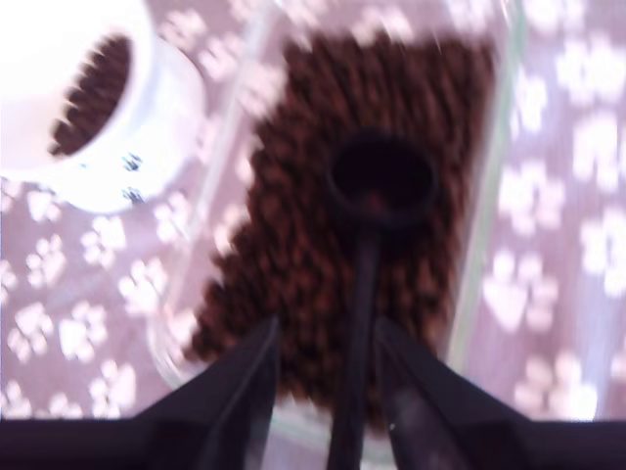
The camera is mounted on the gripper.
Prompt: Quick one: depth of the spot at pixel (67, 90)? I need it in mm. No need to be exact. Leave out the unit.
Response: 265

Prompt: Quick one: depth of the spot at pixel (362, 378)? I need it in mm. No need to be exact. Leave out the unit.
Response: 143

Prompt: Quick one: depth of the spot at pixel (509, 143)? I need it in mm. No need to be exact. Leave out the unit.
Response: 222

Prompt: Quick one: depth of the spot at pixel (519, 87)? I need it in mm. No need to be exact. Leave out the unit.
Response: 228

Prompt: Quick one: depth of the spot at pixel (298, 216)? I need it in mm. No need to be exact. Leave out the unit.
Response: 197

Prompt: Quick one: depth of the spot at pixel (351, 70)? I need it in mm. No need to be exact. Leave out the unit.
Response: 211

